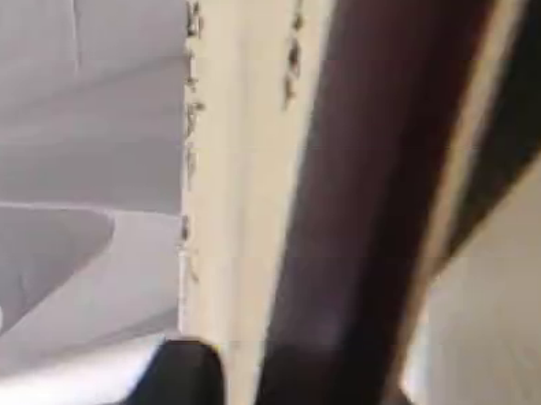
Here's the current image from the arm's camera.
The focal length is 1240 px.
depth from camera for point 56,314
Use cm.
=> It's about 302.8 centimetres away.
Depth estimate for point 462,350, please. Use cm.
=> 44.1 centimetres, roughly.
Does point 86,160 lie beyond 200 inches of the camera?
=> No.
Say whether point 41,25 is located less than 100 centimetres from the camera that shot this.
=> No.
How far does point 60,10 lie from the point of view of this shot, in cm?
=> Roughly 188.6 centimetres from the viewpoint.
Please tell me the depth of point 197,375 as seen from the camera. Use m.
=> Roughly 0.109 metres from the viewpoint.
